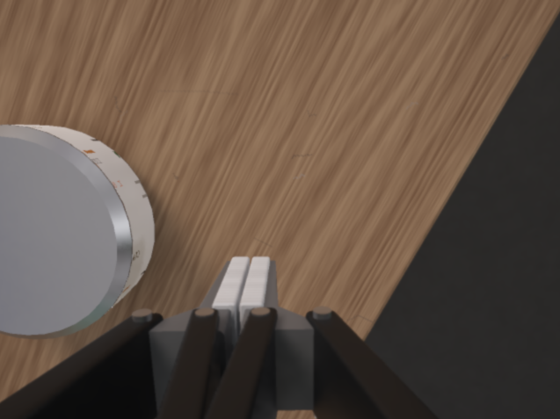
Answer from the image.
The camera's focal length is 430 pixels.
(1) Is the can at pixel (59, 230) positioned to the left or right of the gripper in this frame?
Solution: The can at pixel (59, 230)? left.
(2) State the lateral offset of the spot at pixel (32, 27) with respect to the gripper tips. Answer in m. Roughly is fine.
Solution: For the spot at pixel (32, 27): 0.09 m left.
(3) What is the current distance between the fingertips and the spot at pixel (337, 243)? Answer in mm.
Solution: approx 56 mm
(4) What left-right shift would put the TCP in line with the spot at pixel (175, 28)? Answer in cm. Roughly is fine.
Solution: Roughly 3 cm left.
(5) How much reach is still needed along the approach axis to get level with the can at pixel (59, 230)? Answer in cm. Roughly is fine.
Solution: Still 1 cm.
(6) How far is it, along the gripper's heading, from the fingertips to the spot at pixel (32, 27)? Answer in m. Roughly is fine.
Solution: 0.05 m ahead.
